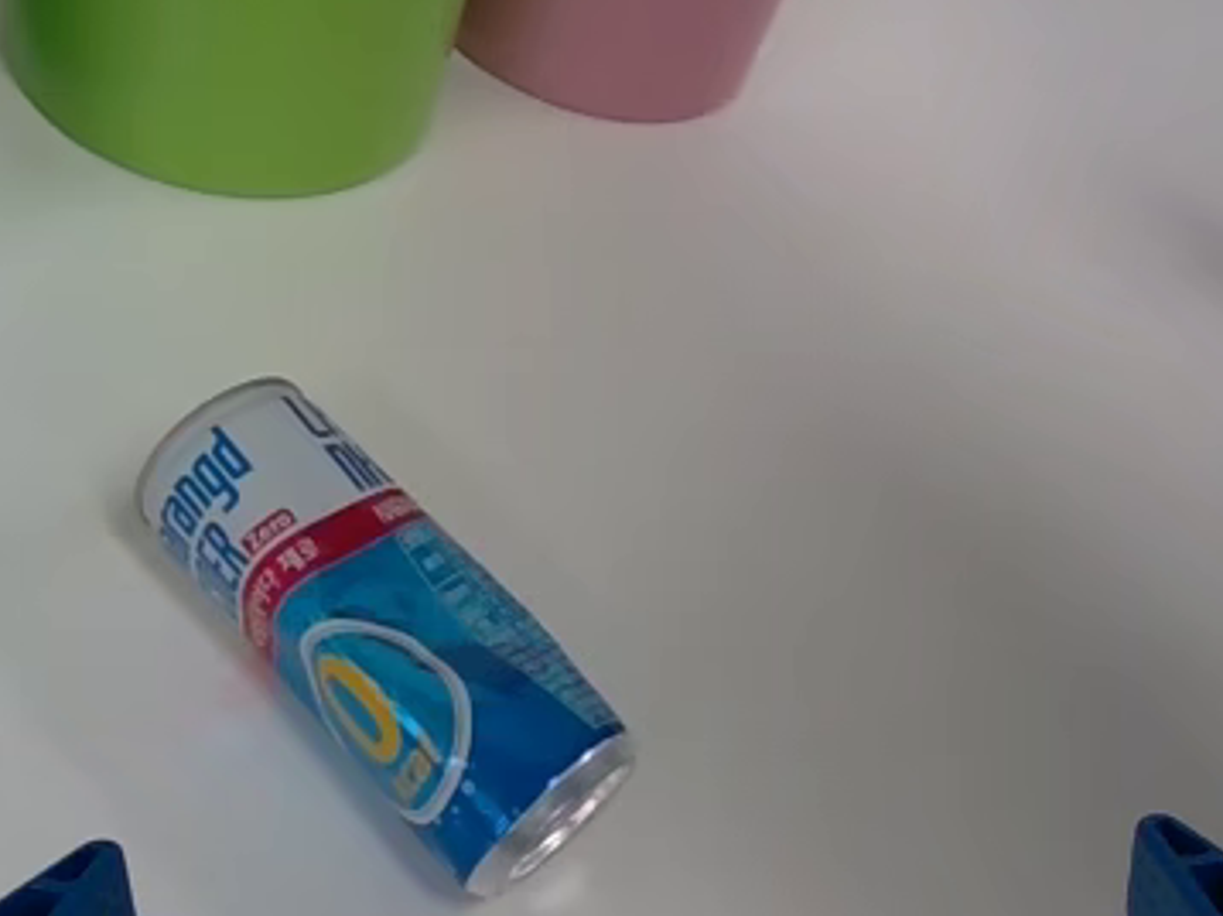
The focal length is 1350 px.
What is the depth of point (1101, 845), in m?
0.40
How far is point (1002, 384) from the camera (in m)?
0.51
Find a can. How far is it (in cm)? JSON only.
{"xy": [428, 675], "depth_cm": 30.4}
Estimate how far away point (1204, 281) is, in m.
0.61
